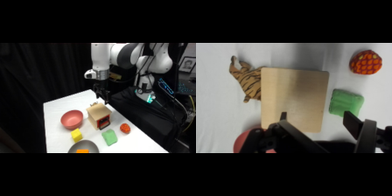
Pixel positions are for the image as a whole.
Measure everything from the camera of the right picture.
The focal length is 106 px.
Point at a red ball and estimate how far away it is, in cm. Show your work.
Location: (366, 62)
Edges: (365, 50), (365, 74)
Apparent size = 74 - 50 = 24 px
Actual size ~ 6.4 cm
Depth = focal length * actual size / apparent size = 106 * 6.4 / 24 = 28.3 cm
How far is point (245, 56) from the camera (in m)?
0.327
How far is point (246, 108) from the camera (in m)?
0.370
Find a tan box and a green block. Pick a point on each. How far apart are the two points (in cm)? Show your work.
Tan box: at (294, 99), depth ~ 25.0 cm
Green block: at (346, 102), depth ~ 31.7 cm
Difference in the image plane ~ 15.5 cm
Depth difference = 31.7 - 25.0 = 6.7 cm
Straight-line distance = sqrt(difference in the image plane**2 + depth difference**2) = sqrt(15.5**2 + 6.7**2) = 16.9 cm
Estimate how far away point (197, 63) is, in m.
0.336
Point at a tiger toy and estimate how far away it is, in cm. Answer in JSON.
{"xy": [245, 80], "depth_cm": 27.9}
